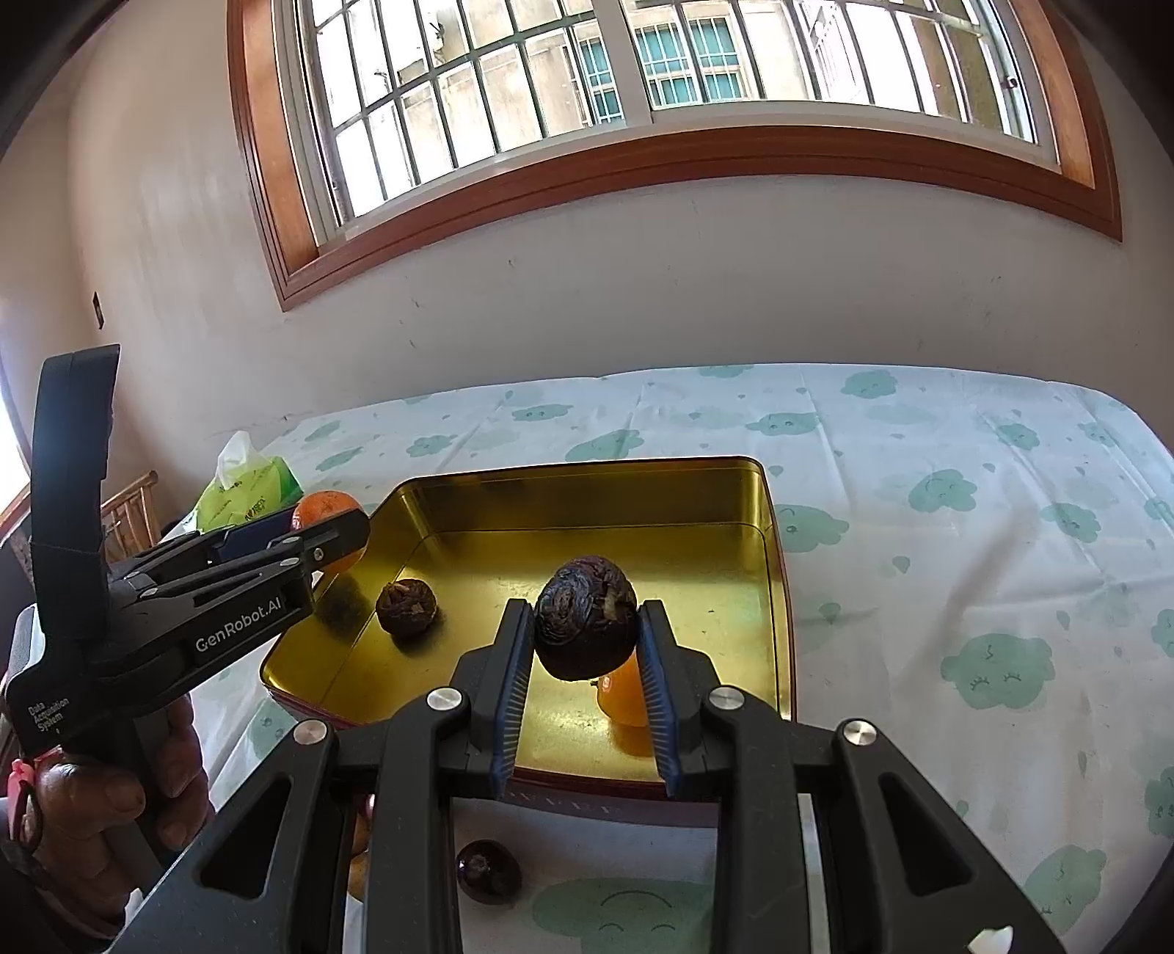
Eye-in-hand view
Between the claim that the small orange at 320,505 is further left than the dark wrinkled fruit at 588,624 and the claim that the dark wrinkled fruit at 588,624 is further left than the small orange at 320,505, which is correct, the first claim or the second claim?
the first claim
Printed on a clear overhead transparency and flipped over, which side of the small orange at 320,505 would the dark wrinkled fruit at 588,624 show up on, right or left?
left
